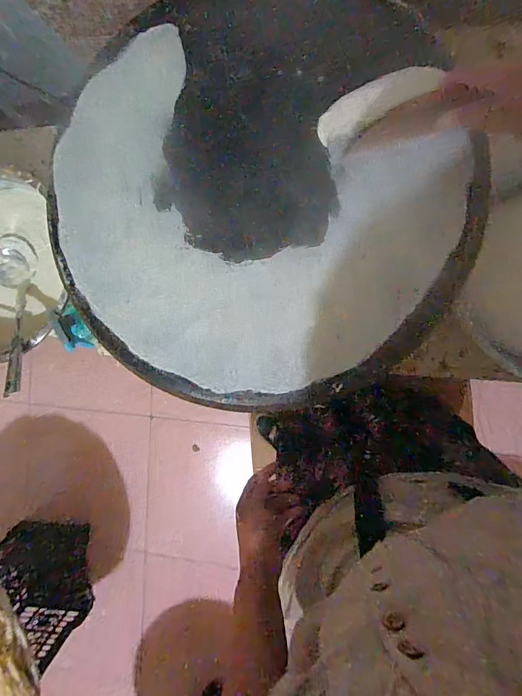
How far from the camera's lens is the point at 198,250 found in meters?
0.45

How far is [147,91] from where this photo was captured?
41.6 cm

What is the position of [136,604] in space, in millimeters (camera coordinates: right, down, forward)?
(-428, 851, 1429)

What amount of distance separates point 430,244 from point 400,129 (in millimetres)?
130

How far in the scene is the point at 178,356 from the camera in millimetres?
478

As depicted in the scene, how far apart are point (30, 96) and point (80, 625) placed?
160.8 centimetres

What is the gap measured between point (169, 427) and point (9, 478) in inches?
28.09

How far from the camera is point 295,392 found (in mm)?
474

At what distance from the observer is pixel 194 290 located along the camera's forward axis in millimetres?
468

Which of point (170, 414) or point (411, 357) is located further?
point (170, 414)

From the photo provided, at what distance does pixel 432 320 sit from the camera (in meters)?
0.46

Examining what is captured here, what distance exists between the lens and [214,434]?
1.35 metres

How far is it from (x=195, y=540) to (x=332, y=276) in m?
1.23

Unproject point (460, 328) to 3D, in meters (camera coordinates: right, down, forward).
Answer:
(0.220, -0.026, 0.454)

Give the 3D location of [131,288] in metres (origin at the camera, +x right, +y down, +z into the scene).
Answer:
(-0.163, -0.076, 0.465)

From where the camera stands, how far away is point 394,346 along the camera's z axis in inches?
18.18

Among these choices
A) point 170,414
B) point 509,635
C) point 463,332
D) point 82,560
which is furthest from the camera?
point 82,560

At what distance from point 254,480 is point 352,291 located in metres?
0.32

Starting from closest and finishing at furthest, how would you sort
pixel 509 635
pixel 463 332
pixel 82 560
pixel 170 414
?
pixel 509 635 < pixel 463 332 < pixel 170 414 < pixel 82 560

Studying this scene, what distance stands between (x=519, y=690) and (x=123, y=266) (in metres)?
0.53

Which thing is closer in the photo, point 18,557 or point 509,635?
point 509,635

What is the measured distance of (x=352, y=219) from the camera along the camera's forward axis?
435 mm
